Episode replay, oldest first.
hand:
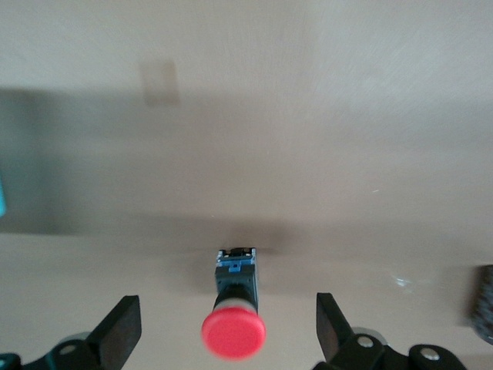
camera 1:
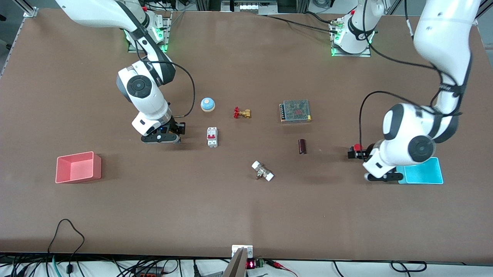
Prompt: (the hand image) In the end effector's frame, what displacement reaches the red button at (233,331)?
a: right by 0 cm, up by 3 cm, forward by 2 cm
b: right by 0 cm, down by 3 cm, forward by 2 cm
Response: b

